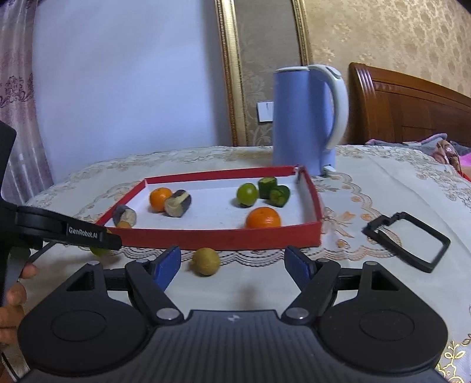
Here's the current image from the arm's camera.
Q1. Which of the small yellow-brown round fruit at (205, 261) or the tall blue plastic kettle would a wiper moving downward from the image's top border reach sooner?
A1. the tall blue plastic kettle

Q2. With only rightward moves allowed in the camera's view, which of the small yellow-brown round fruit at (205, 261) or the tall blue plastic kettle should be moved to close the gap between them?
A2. the small yellow-brown round fruit

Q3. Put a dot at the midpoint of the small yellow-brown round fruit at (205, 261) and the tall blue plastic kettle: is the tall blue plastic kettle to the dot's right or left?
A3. right

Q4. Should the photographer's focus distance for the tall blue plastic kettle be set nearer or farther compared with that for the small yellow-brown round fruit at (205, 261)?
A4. farther

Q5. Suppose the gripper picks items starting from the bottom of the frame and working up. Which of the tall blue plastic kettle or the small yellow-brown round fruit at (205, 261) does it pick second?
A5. the tall blue plastic kettle

